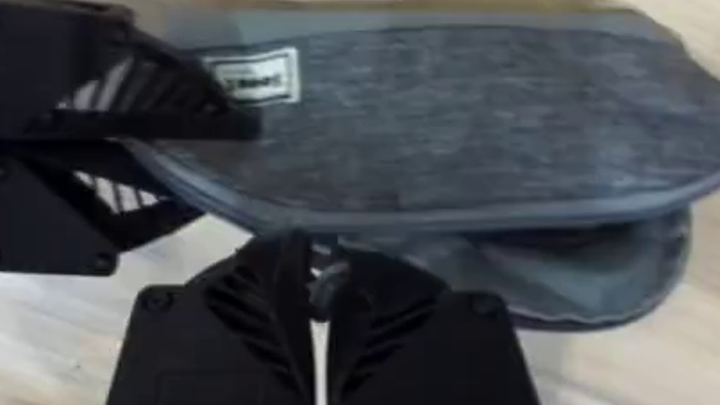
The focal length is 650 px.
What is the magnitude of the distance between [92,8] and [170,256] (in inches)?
6.79

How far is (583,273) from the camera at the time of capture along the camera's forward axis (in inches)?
9.32

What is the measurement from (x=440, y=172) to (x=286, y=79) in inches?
2.61

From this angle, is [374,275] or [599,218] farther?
[599,218]

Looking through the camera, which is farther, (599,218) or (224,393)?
(599,218)

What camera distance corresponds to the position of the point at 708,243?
0.33m

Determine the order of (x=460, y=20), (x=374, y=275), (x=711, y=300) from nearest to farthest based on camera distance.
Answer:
(x=374, y=275), (x=460, y=20), (x=711, y=300)

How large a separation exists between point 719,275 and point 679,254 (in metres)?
0.11

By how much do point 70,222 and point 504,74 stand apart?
0.512 ft

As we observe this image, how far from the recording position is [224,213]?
220mm

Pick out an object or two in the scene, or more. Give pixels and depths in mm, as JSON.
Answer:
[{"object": "bag", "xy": [488, 107], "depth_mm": 232}]

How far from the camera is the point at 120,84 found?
0.20m

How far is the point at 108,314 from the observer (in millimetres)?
367

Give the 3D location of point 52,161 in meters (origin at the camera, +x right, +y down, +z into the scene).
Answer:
(-0.097, -0.013, 0.200)

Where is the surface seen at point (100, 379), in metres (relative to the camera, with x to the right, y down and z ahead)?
(-0.160, 0.109, 0.392)

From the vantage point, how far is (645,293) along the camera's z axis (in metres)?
0.24

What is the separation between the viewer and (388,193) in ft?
0.75

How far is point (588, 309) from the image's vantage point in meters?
0.24
